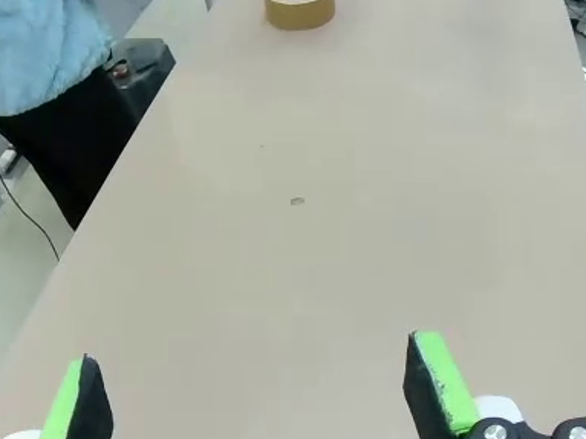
whats closer to the camera pixel <57, 69> or pixel <48, 268>
Use a full sentence.
=> In the comparison between pixel <57, 69> and pixel <48, 268>, the closer to the camera is pixel <57, 69>.
Guess how far pixel <234, 274> is from the lens. Use a full sentence.
=> The distance between the lens and pixel <234, 274> is 55.6cm.
Tell me the distance from the viewpoint to pixel <299, 110>. Use a full sentence.
=> The range from the camera to pixel <299, 110> is 69.7cm.
How far does pixel <479, 422> lie from the point of view of this shot? Use a full sentence.
=> From where the picture was taken, pixel <479, 422> is about 9.9cm away.
depth of pixel <576, 8>
Use a full sentence.
=> Pixel <576, 8> appears at a camera distance of 220.0cm.
What depth would a depth sensor at the camera report for pixel <404, 48>? Use a full sentence.
=> The z-distance from the camera to pixel <404, 48> is 76.4cm.
Work out how far pixel <576, 8> is from pixel <48, 268>. Use a full sentence.
=> Between pixel <576, 8> and pixel <48, 268>, the distance is 244.7cm.
